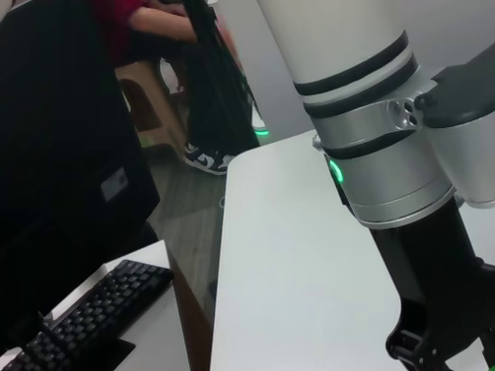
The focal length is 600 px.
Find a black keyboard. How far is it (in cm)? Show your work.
Location: (42, 370)
Endpoints: (43, 328), (81, 368)
Span in the image = sqrt((81 - 43)^2 + (368 - 328)^2) = 55 px
Actual span: about 7.4 cm
Distance from the camera = focal length * actual span / span in the image = 600 * 7.4 / 55 = 80.7 cm
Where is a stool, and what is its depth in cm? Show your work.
Location: (159, 126)
Endpoints: (133, 63), (166, 144)
Span in the image = sqrt((166 - 133)^2 + (144 - 63)^2) = 87 px
Actual span: about 34.0 cm
Distance from the camera = focal length * actual span / span in the image = 600 * 34.0 / 87 = 234.5 cm
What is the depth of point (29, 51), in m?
0.669
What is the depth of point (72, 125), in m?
0.746
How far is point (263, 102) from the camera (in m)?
0.816
